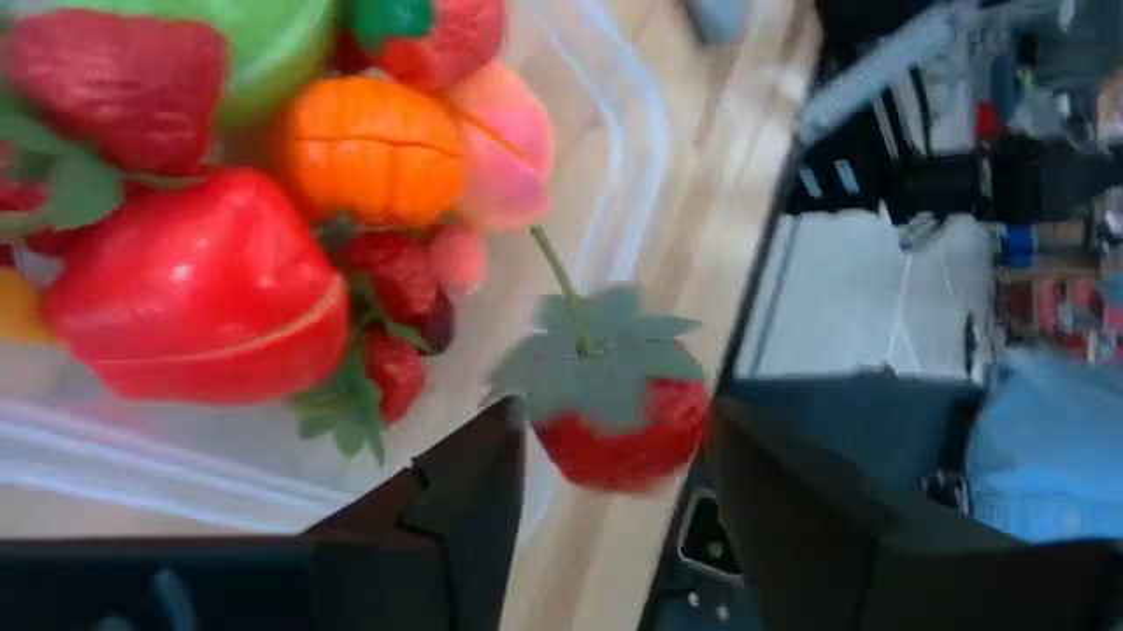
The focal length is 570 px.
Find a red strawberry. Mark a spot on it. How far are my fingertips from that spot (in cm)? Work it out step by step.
Where the fingertips would meet: at (618, 420), depth ≈ 11.0 cm
Red strawberry: at (395, 370), depth ≈ 16.8 cm
Ahead = object depth - fingertip depth = 16.8 - 11.0 = 5.8 cm
Right of the fingertips ≈ -6.1 cm
Down from the fingertips ≈ -0.4 cm
Distance = sqrt(ahead^2 + right^2 + down^2) = sqrt(5.8^2 + (-6.1)^2 + (-0.4)^2) = 8.4 cm
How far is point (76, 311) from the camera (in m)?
0.11
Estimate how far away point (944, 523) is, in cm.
6.0
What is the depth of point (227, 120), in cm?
13.1
